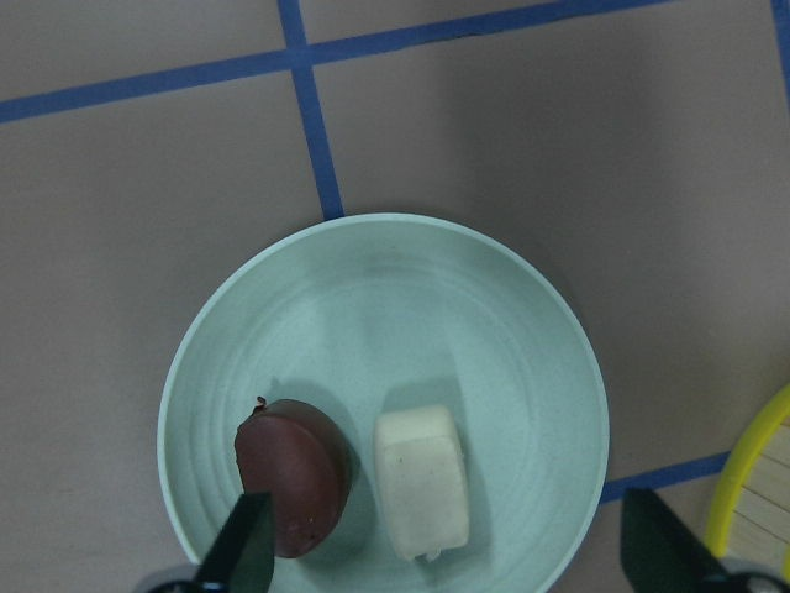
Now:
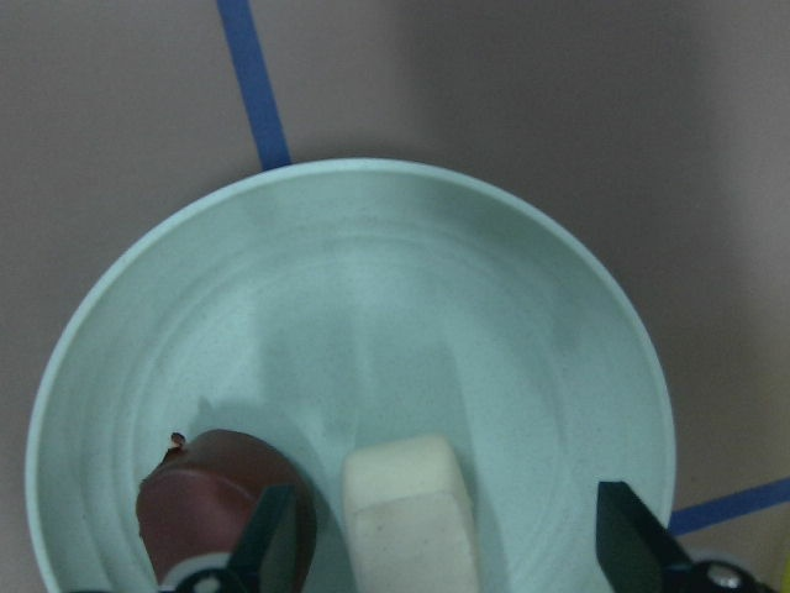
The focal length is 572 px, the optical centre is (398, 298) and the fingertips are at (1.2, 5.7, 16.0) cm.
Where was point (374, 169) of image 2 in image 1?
[401, 221]
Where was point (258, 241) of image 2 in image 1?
[319, 268]
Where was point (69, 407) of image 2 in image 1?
[189, 377]
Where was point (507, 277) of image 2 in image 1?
[492, 298]
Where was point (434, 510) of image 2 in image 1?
[437, 449]
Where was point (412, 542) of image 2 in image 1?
[422, 472]
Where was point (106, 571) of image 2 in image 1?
[201, 499]
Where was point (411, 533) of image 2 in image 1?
[421, 465]
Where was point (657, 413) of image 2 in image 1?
[596, 397]
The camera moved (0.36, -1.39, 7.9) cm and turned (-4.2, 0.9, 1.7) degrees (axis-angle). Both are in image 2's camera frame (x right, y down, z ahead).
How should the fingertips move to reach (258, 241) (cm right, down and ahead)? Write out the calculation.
Same point in image 1: (319, 268)
Lens distortion: small
With the camera's turn undone = (319, 268) rotated by (4.2, -0.9, -1.7) degrees = (308, 228)
Shift in x = 308 − 258 = 50 px
Pixels from centre = 308 − 398 = -90 px
Depth = (focal length × move right − pixels from centre × move ahead) / shift = (572 × 0.36 − (-90) × 7.9) / 50 = (205.92 − (-711)) / 50 = 916.92 / 50 = 18.3 cm
Right of the camera = (x − centre x) × depth / focal length = (258 − 398) × 18.3 / 572 = -4.5 cm
Down from the camera = (y − centre y) × depth / focal length = (241 − 298) × 18.3 / 572 = -1.8 cm
Offset = (right, down, depth) − fingertips = (-4.5, -1.8, 18.3) − (1.2, 5.7, 16.0) = (-5.7, -7.5, 2.3) cm
Would the fingertips close on that exact spot? no
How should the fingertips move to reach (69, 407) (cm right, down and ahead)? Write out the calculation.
Same point in image 1: (189, 377)
Lens distortion: small
With the camera's turn undone = (189, 377) rotated by (4.2, -0.9, -1.7) degrees = (182, 341)
Shift in x = 182 − 69 = 113 px
Pixels from centre = 182 − 398 = -216 px
Depth = (focal length × move right − pixels from centre × move ahead) / shift = (572 × 0.36 − (-216) × 7.9) / 113 = (205.92 − (-1706.4)) / 113 = 1912.32 / 113 = 16.9 cm
Right of the camera = (x − centre x) × depth / focal length = (69 − 398) × 16.9 / 572 = -9.7 cm
Down from the camera = (y − centre y) × depth / focal length = (407 − 298) × 16.9 / 572 = 3.2 cm
Offset = (right, down, depth) − fingertips = (-9.7, 3.2, 16.9) − (1.2, 5.7, 16.0) = (-10.9, -2.5, 0.9) cm
Would the fingertips close on that exact spot? no
